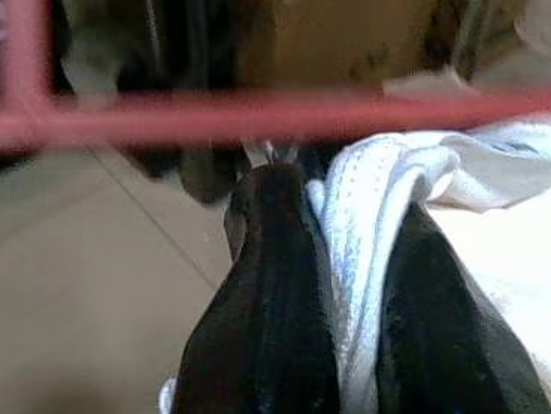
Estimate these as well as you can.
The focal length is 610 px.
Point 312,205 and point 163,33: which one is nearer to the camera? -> Point 312,205.
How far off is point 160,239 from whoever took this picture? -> 1.080 metres.
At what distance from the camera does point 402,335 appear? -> 0.063 metres.
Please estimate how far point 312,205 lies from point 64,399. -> 0.931 metres.
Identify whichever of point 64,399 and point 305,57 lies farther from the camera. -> Point 305,57.
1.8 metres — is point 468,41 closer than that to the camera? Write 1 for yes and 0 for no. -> 1
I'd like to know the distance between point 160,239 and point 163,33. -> 0.420 metres.
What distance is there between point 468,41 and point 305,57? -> 0.337 metres.
